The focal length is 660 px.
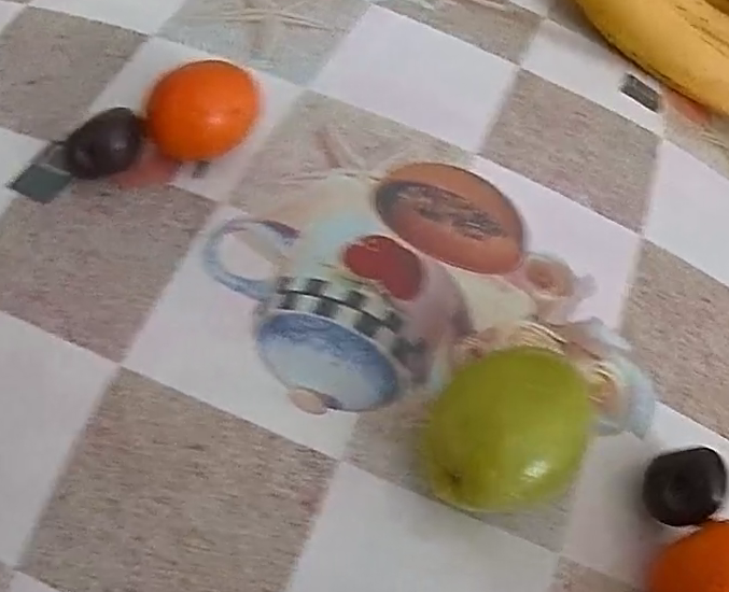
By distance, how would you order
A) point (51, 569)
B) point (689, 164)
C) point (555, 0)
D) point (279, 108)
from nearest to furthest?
point (51, 569), point (279, 108), point (689, 164), point (555, 0)

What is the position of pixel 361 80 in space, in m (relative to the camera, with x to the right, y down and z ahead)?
(-0.002, -0.084, 0.245)

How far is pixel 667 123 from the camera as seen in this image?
27.1 cm

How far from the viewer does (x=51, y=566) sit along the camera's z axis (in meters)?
0.143

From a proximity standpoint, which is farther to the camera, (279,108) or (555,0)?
(555,0)

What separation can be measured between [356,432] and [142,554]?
2.59 inches

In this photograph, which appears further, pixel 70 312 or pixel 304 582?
pixel 70 312

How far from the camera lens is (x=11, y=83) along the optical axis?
8.77 inches

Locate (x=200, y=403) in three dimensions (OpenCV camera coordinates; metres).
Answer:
(-0.044, 0.027, 0.173)

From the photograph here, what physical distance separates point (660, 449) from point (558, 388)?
61 mm

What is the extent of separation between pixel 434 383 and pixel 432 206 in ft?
0.212

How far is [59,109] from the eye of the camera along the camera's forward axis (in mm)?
218

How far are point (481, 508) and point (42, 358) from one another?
4.98 inches

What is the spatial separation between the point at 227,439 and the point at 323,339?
4.0cm

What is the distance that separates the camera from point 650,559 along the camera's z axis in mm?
171

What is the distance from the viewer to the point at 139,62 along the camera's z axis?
0.233 m

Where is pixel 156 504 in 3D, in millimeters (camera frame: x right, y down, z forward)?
(-54, 50, 156)

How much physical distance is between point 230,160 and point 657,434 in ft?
0.541

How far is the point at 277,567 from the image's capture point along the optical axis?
153 millimetres

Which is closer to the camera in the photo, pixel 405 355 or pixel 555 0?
pixel 405 355

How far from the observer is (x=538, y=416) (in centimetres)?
15.0

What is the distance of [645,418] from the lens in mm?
194

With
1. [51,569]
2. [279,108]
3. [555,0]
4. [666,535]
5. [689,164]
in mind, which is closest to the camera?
[51,569]
